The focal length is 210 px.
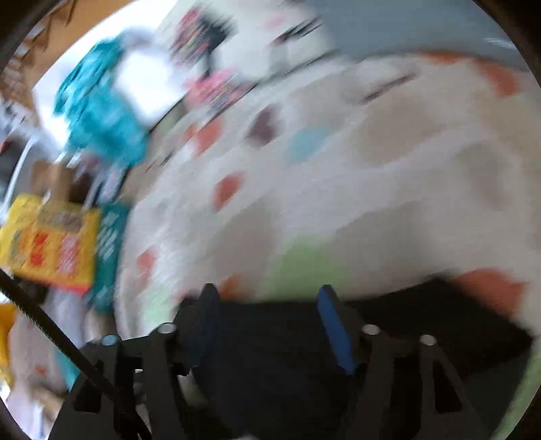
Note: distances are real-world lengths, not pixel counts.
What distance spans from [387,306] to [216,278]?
8.45 inches

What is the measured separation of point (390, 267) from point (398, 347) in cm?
9.7

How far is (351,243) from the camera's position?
17.5 centimetres

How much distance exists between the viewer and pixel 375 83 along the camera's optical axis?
0.633 ft

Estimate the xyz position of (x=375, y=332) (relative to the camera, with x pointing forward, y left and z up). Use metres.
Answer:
(0.069, -0.044, -0.040)

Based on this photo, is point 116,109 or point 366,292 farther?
point 116,109

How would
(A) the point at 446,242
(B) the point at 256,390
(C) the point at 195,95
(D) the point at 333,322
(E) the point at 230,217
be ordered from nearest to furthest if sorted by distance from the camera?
(D) the point at 333,322, (A) the point at 446,242, (B) the point at 256,390, (E) the point at 230,217, (C) the point at 195,95

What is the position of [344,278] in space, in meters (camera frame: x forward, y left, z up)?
(0.170, -0.067, -0.040)

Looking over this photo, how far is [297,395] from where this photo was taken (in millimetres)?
150

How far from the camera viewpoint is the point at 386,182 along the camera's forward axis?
166 millimetres

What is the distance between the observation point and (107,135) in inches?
17.34

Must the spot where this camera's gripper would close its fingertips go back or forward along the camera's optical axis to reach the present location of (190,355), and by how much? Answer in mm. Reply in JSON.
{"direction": "back", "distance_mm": 64}

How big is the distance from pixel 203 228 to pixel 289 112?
230mm

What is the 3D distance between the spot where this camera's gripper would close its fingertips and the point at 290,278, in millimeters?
79

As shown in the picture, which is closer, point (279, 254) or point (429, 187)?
point (429, 187)

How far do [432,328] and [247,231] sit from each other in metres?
0.230

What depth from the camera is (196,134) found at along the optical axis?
430 mm

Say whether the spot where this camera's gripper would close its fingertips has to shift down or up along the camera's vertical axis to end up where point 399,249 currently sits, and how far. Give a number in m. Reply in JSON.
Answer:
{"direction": "up", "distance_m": 0.023}

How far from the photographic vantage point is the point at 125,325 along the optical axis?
38.4 cm

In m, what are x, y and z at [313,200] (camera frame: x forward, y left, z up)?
(0.217, -0.048, 0.034)

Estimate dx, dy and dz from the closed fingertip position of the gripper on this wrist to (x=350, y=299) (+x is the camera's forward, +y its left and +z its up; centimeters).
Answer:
(2.9, -6.8, -1.8)

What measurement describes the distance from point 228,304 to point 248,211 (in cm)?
12.4

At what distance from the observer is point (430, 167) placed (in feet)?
0.456

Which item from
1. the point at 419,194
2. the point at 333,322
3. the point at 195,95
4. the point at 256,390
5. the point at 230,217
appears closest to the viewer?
the point at 333,322

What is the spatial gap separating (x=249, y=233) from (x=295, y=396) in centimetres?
19.7

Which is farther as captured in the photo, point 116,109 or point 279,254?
point 116,109

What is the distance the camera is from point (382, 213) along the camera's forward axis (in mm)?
163
